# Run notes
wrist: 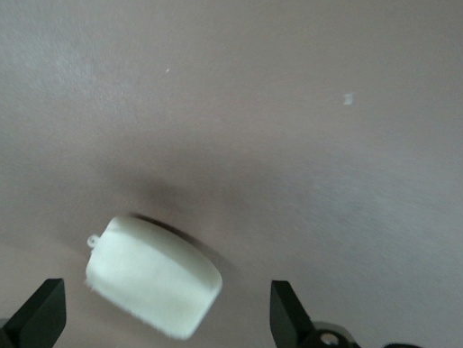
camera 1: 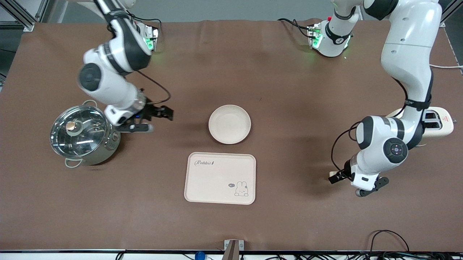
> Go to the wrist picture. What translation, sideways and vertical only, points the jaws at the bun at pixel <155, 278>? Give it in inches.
0.2 inches to the left and 0.4 inches up to line up with the bun at pixel <155, 278>.
